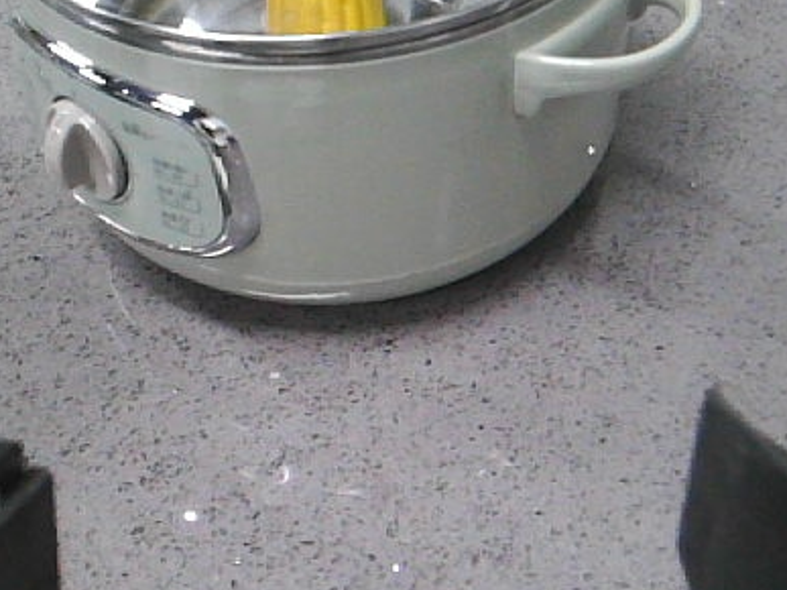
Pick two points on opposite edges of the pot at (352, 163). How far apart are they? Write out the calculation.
Real size ≈ 23.1 cm
Endpoints: (19, 34), (694, 34)
Apparent size = 694 - 19 = 675 px
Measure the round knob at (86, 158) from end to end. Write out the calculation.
Real size ≈ 3.7 cm
Endpoints: (47, 120), (121, 193)
Apparent size = √((121 - 47)² + (193 - 120)²) = 104 px
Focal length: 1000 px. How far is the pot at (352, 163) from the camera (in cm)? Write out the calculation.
Distance = focal length × real size / apparent size = 1000 × 23.1 / 675 = 34.2 cm
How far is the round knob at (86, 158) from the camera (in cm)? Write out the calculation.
Distance = focal length × real size / apparent size = 1000 × 3.7 / 104 = 35.6 cm
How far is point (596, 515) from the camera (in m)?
0.340
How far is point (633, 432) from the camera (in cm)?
36.2
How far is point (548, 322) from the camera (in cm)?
39.9
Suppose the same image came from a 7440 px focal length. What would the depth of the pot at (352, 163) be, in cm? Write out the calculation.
Distance = focal length × real size / apparent size = 7440 × 23.1 / 675 = 254.6 cm
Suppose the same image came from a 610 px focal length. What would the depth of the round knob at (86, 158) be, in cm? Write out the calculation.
Distance = focal length × real size / apparent size = 610 × 3.7 / 104 = 21.7 cm
